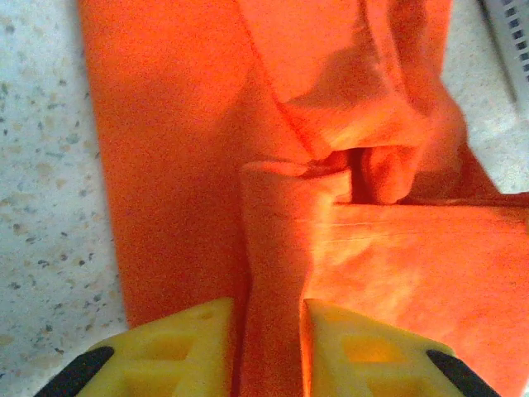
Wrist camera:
finger-to-orange fabric at (208, 88) gap: 8.3 cm
